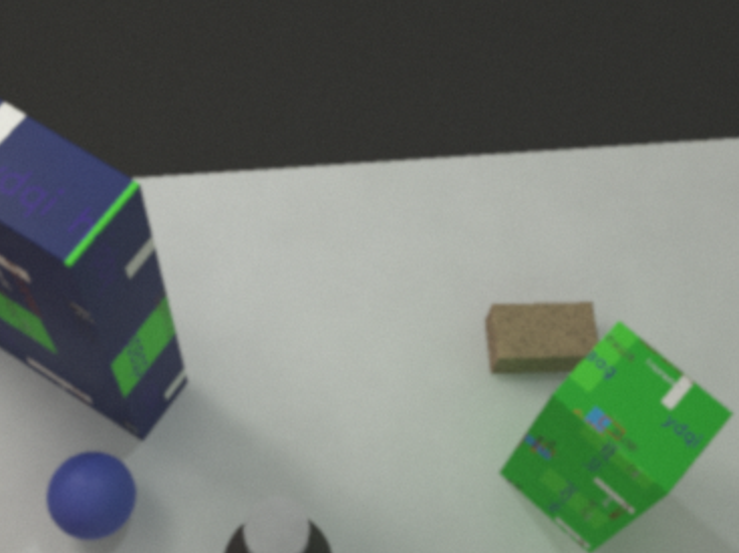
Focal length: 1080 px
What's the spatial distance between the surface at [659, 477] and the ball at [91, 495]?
Approximately 0.34 m
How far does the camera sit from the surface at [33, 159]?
Approximately 0.52 m
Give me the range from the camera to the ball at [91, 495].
Approximately 0.67 m
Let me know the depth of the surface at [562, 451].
Approximately 0.65 m
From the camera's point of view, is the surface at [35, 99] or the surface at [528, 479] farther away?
The surface at [35, 99]
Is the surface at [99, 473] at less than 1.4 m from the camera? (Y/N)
Y
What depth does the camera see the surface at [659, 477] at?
Approximately 0.59 m
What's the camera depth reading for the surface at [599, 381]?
Approximately 0.61 m
